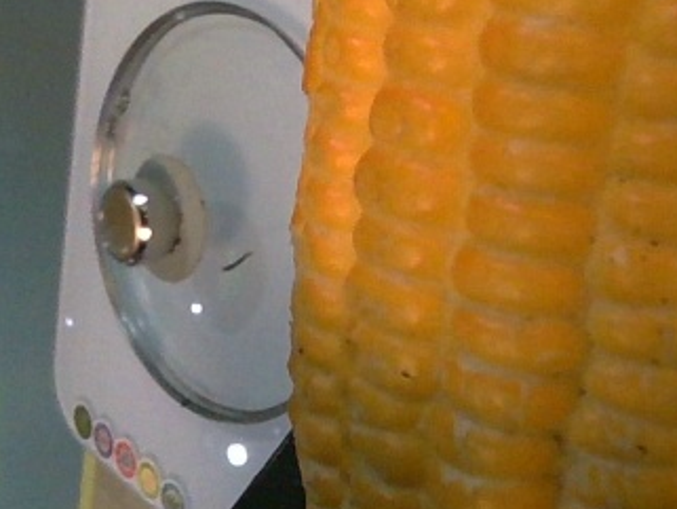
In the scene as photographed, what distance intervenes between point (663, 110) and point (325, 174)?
25 mm

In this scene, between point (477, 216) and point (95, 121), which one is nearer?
point (477, 216)

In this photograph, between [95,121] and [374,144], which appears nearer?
[374,144]

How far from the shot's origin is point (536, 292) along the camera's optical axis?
56 mm

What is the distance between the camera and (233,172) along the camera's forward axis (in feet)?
1.552

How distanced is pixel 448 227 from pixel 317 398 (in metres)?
0.019

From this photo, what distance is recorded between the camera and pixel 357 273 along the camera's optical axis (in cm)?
6.3

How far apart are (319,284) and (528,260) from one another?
0.018 metres

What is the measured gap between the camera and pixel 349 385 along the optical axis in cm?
6.5

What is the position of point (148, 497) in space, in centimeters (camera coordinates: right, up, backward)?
(-12.4, -16.0, -58.6)

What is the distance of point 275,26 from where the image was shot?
431 mm

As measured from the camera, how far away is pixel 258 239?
465 millimetres

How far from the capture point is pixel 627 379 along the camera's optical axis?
0.055 m

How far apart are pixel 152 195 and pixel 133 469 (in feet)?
0.759

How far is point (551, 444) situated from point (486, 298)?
1.1cm

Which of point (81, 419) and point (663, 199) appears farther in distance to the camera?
point (81, 419)

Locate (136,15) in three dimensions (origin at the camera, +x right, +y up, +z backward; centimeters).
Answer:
(-12.1, 14.5, -51.6)

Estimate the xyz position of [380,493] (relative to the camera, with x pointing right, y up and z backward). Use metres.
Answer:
(0.003, -0.018, -0.064)

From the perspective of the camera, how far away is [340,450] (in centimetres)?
6.7

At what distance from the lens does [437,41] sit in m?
0.057
